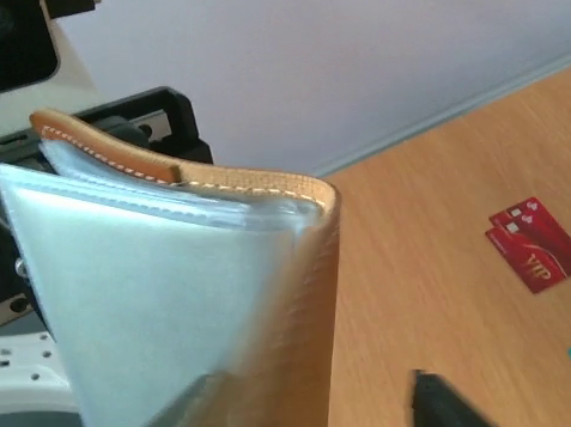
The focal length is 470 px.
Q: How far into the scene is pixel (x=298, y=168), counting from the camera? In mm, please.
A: 684 millimetres
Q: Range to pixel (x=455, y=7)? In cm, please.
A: 55.4 centimetres
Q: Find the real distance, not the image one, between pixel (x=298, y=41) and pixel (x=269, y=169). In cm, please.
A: 18.7 centimetres
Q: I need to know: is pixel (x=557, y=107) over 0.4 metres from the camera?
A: Yes
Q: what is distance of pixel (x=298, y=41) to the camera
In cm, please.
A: 55.3 centimetres
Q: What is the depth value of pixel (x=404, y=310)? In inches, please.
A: 18.2 inches
